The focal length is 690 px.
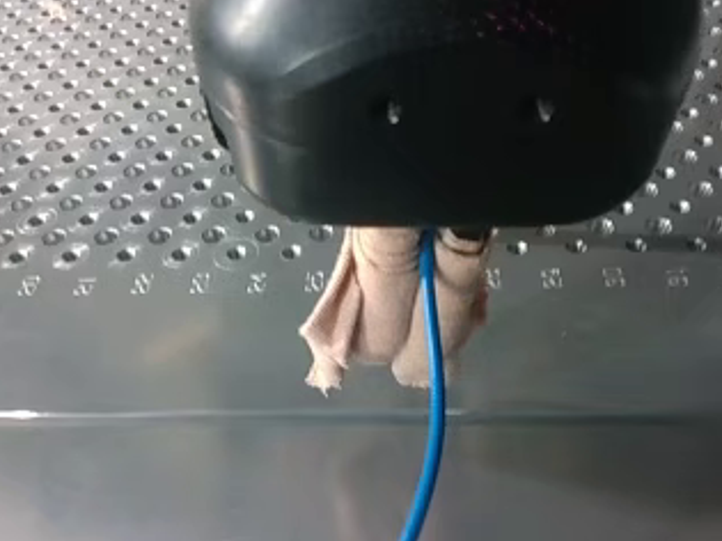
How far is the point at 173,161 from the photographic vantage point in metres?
0.29

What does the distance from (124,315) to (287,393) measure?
66 mm

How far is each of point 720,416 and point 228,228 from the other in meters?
0.17

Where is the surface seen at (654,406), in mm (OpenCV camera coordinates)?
(82, 38, 193)

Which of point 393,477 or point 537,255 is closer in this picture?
point 393,477

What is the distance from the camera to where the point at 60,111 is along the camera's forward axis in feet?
1.07

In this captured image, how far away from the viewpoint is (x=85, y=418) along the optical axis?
201 mm

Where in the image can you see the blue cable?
(434, 397)

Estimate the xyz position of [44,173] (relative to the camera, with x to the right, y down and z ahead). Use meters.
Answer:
(-0.133, -0.041, 0.296)

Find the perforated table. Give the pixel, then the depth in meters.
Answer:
(46, 168), 0.296 meters

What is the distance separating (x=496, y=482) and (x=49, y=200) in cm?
20.4

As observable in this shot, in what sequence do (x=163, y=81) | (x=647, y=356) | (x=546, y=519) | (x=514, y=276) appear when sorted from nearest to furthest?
(x=546, y=519)
(x=647, y=356)
(x=514, y=276)
(x=163, y=81)

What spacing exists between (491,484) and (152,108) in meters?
0.23

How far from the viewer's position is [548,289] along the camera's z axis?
0.752ft

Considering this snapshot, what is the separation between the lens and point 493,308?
0.23 metres

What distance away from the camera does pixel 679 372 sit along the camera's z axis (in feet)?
0.66

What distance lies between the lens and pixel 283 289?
0.24 metres

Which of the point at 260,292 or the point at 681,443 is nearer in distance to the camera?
the point at 681,443

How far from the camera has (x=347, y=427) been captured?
0.19 meters
